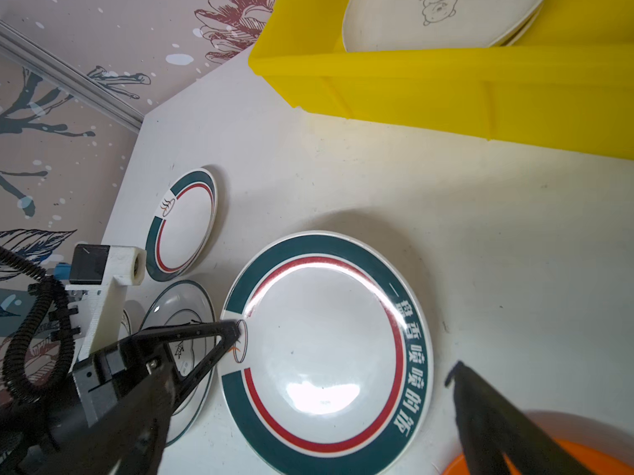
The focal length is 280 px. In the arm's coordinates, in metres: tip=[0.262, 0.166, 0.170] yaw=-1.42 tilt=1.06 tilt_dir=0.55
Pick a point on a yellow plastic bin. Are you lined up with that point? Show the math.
Yellow plastic bin: pixel (603, 84)
Going straight down, the gripper lands at: (423, 375)
Error right in the image ≈ 0.126 m
Error up in the image ≈ 0.121 m
Image right, in the arm's axes = (cos(yaw), sin(yaw)) = (cos(-1.42), sin(-1.42)) = (0.150, -0.989)
Image up, in the arm's axes = (-sin(yaw), cos(yaw)) = (0.989, 0.150)
Move = error right * image right + error up * image up = 0.126 * (0.150, -0.989) + 0.121 * (0.989, 0.150) = (0.139, -0.106) m
Goal = tip + move = (0.262, 0.166) + (0.139, -0.106) = (0.401, 0.060) m
Length of the move = sqrt(0.139^2 + (-0.106)^2) = 0.175 m
Lined up (within 0.02 m)? 0.175 >= 0.02, so no
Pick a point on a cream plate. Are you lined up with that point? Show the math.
Cream plate: pixel (430, 11)
Going straight down, the gripper lands at: (423, 375)
Error right in the image ≈ 0.066 m
Error up in the image ≈ 0.310 m
Image right, in the arm's axes = (cos(yaw), sin(yaw)) = (cos(-1.42), sin(-1.42)) = (0.150, -0.989)
Image up, in the arm's axes = (-sin(yaw), cos(yaw)) = (0.989, 0.150)
Move = error right * image right + error up * image up = 0.066 * (0.150, -0.989) + 0.310 * (0.989, 0.150) = (0.316, -0.019) m
Goal = tip + move = (0.262, 0.166) + (0.316, -0.019) = (0.578, 0.147) m
Length of the move = sqrt(0.316^2 + (-0.019)^2) = 0.317 m
Lined up (within 0.02 m)? 0.317 >= 0.02, so no
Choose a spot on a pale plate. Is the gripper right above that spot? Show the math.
Pale plate: pixel (327, 385)
Going straight down, the gripper lands at: (423, 375)
Error right in the image ≈ -0.079 m
Error up in the image ≈ -0.006 m
Image right, in the arm's axes = (cos(yaw), sin(yaw)) = (cos(-1.42), sin(-1.42)) = (0.150, -0.989)
Image up, in the arm's axes = (-sin(yaw), cos(yaw)) = (0.989, 0.150)
Move = error right * image right + error up * image up = -0.079 * (0.150, -0.989) + (-0.006) * (0.989, 0.150) = (-0.018, 0.077) m
Goal = tip + move = (0.262, 0.166) + (-0.018, 0.077) = (0.244, 0.243) m
Length of the move = sqrt((-0.018)^2 + 0.077^2) = 0.079 m
Lined up (within 0.02 m)? 0.079 >= 0.02, so no
